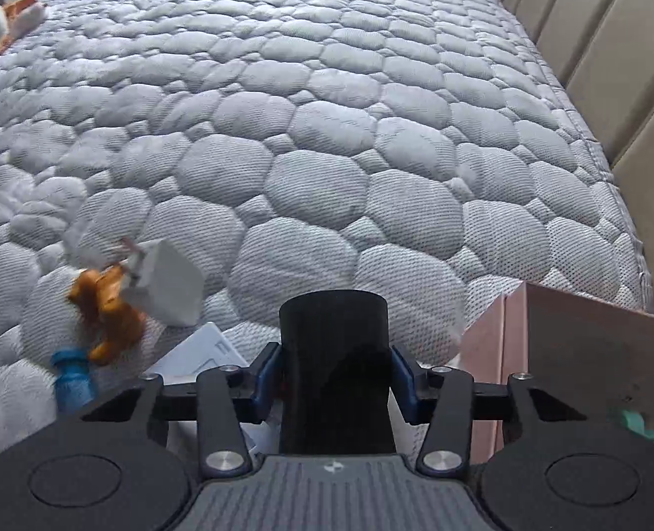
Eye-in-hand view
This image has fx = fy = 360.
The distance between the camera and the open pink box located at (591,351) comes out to 15.3 cm.
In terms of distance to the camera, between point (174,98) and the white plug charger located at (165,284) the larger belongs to point (174,98).
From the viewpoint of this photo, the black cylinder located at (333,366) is 11.5 cm away.
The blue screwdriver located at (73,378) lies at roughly 15.0 cm from the camera.
